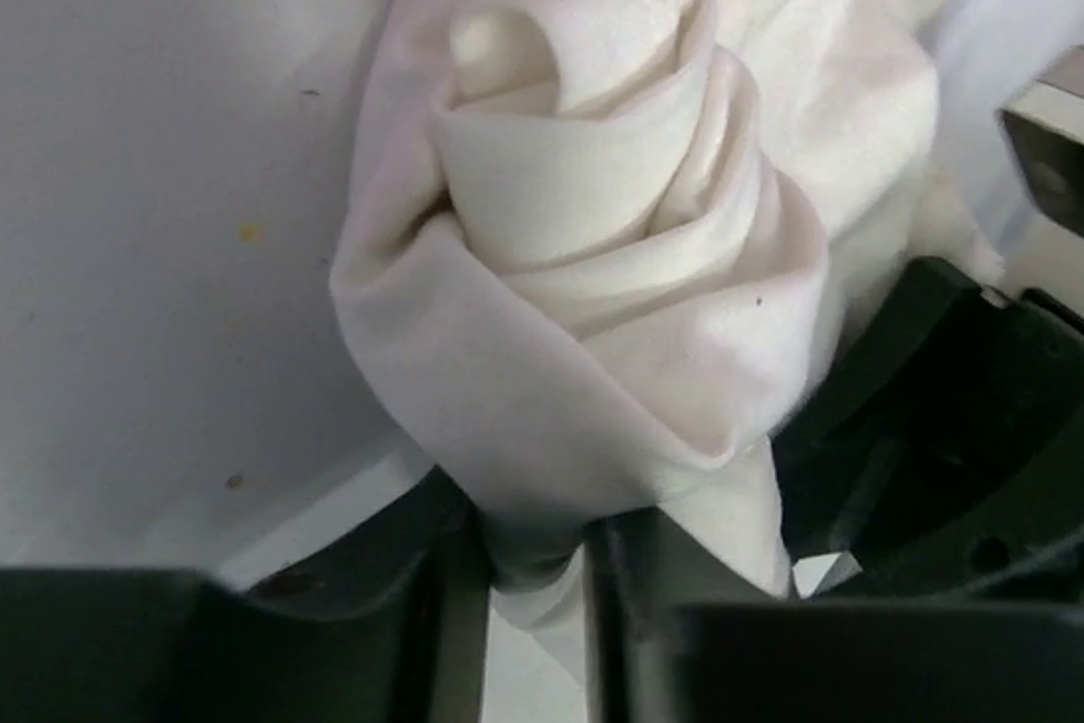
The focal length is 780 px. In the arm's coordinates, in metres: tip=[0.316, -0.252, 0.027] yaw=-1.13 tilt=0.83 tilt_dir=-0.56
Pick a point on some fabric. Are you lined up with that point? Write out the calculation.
Fabric: pixel (658, 100)
Spot straight below the gripper: (484, 407)
Gap right in the image ≈ 0.000 m
Gap up in the image ≈ 0.066 m
Image right, in the arm's axes = (cos(yaw), sin(yaw)) = (cos(-1.13), sin(-1.13)) = (0.427, -0.904)
Image up, in the arm's axes = (-sin(yaw), cos(yaw)) = (0.904, 0.427)
Move = gap right * image right + gap up * image up = 0.000 * (0.427, -0.904) + 0.066 * (0.904, 0.427) = (0.060, 0.028) m
Target = tip + move = (0.316, -0.252) + (0.060, 0.028) = (0.376, -0.224) m
Length of the move = sqrt(0.060^2 + 0.028^2) = 0.066 m
Lined up (within 0.02 m)? 0.066 >= 0.02, so no
